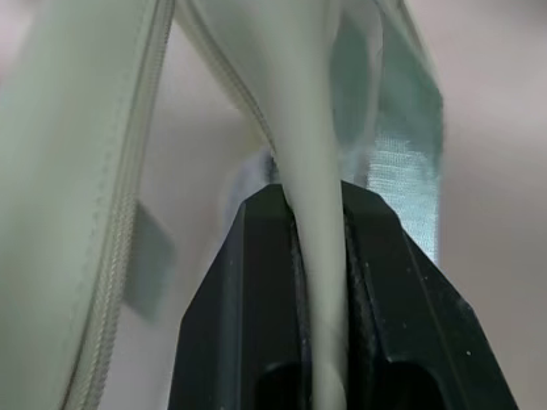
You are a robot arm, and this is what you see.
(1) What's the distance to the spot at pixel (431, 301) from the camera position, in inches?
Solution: 2.4 inches or so.
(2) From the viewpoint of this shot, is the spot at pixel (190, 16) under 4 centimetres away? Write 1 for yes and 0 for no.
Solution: 0
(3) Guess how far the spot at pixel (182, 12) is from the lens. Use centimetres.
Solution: Roughly 10.2 centimetres.
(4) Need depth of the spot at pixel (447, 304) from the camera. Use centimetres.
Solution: Estimated at 6.2 centimetres.
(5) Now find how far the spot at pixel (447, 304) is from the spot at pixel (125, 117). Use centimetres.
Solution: About 6.4 centimetres, straight-line.
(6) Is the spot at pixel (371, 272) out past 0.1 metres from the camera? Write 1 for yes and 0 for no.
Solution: 0
